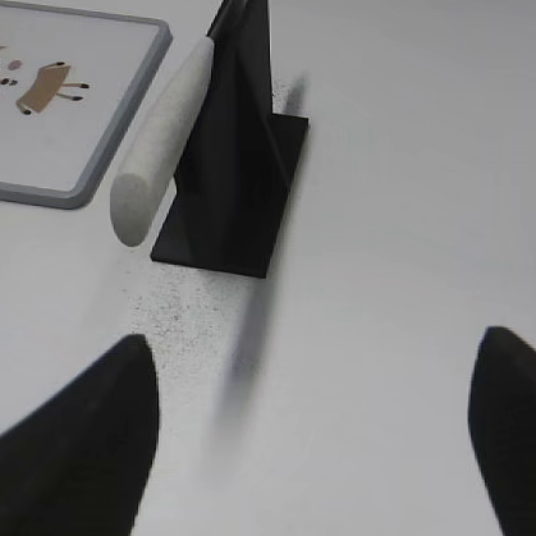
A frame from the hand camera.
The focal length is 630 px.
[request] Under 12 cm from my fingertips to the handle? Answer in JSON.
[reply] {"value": false}
